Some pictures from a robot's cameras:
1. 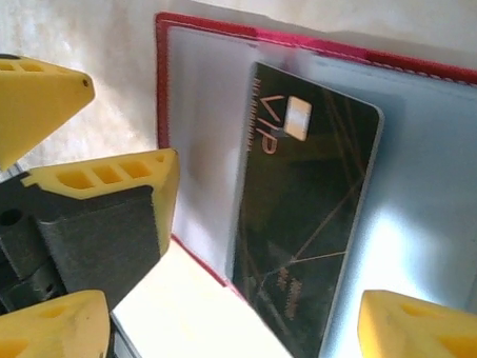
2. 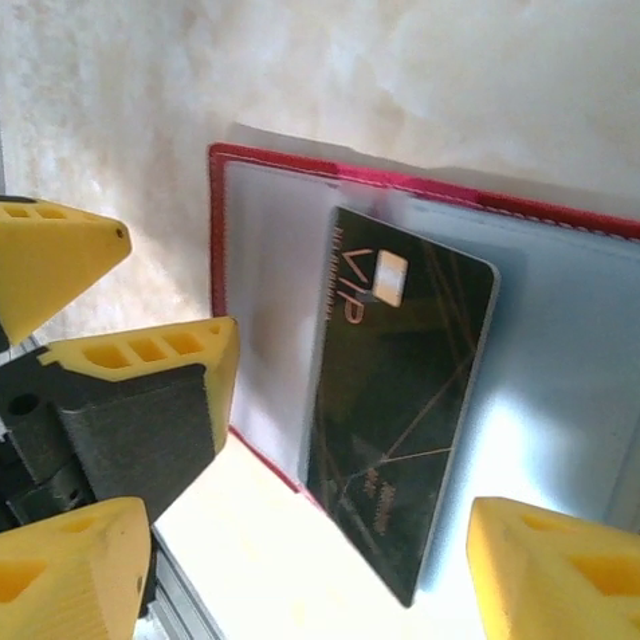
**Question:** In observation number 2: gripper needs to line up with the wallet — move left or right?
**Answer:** right

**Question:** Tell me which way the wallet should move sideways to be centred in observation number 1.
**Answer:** left

